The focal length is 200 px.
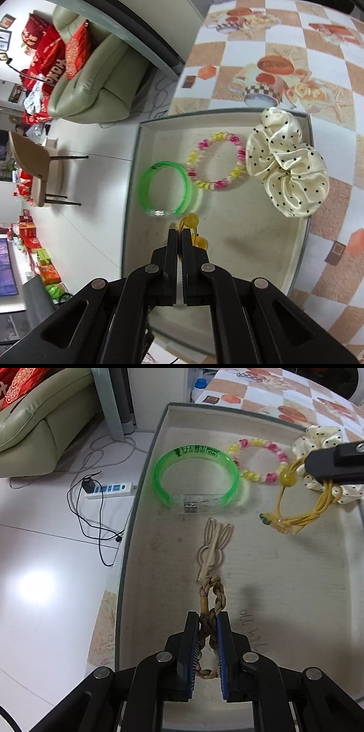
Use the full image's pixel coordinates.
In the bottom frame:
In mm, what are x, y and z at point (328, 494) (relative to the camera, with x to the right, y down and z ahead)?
(82, -34, 91)

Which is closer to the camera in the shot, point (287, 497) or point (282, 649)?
point (282, 649)

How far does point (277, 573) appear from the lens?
153mm

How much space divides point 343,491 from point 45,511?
109.4cm

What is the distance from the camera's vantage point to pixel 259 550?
0.16 metres

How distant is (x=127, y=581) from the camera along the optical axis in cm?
13.6

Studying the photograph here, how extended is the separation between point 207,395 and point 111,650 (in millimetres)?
340

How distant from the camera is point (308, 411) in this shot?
0.25 meters

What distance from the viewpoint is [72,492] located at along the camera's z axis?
33.57 inches

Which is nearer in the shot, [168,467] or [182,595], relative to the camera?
[182,595]

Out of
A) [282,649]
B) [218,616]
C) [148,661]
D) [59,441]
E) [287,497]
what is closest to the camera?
[148,661]

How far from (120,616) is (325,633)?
16.9 centimetres

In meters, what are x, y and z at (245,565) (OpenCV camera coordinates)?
(0.050, 0.012, 0.155)

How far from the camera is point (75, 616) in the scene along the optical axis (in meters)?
0.69

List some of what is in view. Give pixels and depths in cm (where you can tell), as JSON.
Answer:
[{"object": "braided brown bracelet", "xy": [210, 604]}, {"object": "yellow cord bracelet", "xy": [297, 504]}, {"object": "tray", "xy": [140, 524], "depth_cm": 15.4}]

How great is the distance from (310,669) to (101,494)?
2.970 ft

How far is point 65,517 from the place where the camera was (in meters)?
0.82

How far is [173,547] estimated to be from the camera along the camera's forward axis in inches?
6.32
